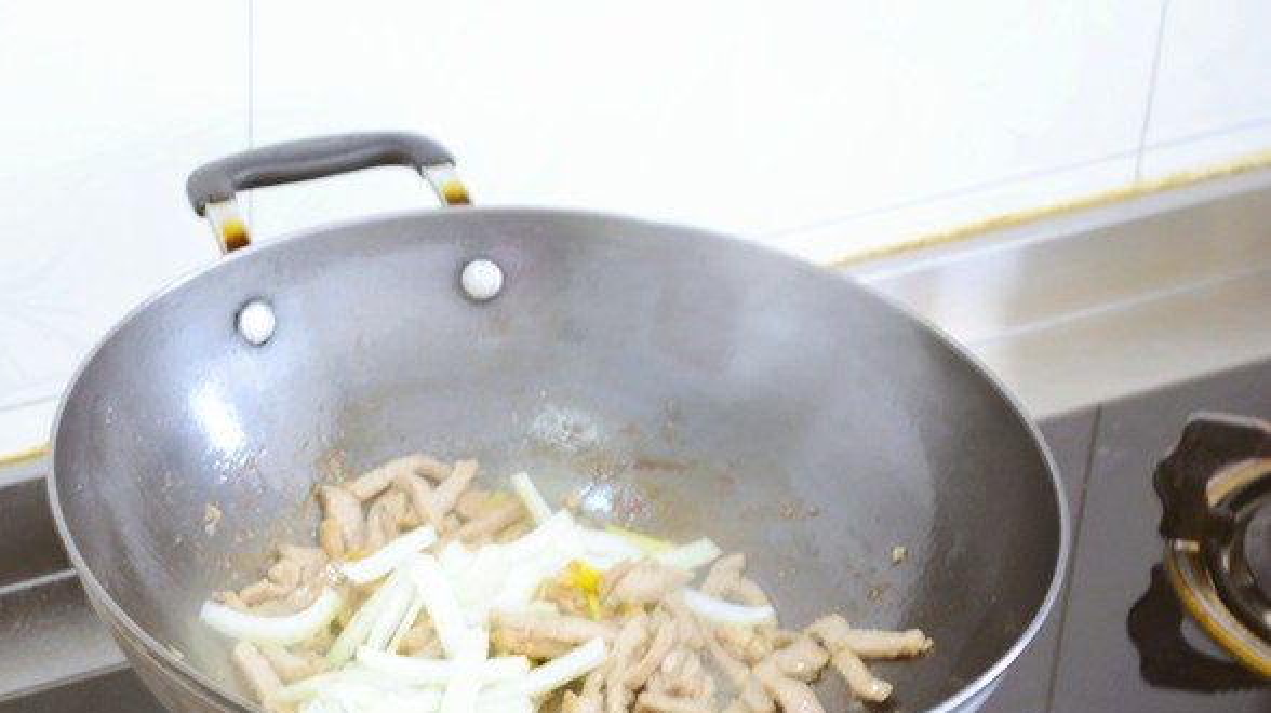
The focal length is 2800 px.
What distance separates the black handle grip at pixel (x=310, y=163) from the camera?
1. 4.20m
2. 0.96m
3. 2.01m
2
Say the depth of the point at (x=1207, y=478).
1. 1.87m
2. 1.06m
2
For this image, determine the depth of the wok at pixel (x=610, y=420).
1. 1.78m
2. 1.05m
2
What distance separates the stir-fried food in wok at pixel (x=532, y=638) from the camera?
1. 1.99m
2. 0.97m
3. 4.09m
2
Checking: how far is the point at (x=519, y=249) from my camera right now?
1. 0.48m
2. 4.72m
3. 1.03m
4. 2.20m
3
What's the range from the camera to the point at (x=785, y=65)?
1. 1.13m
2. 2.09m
1
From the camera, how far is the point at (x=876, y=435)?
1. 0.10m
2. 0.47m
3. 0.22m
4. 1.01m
4
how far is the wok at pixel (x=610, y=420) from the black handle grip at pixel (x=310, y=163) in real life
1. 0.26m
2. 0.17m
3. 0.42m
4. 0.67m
2
